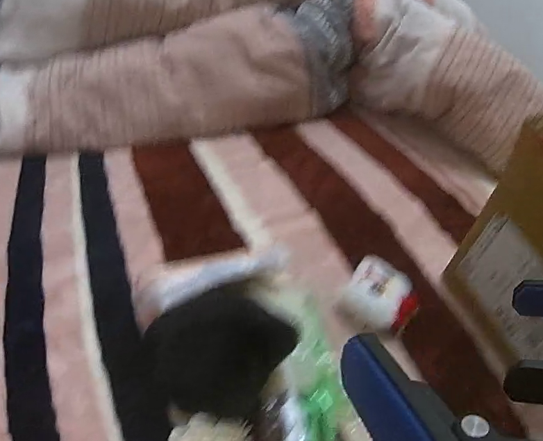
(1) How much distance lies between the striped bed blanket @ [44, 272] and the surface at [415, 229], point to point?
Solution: That's roughly 36.3 cm.
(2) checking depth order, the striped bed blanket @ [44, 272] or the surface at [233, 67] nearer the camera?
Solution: The striped bed blanket @ [44, 272] is closer.
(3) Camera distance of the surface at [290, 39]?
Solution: 52.3 cm, roughly.
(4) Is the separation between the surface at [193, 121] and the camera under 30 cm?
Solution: no
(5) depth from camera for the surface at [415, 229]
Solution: About 43.5 cm from the camera.
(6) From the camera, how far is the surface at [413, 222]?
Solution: Around 44.2 cm.
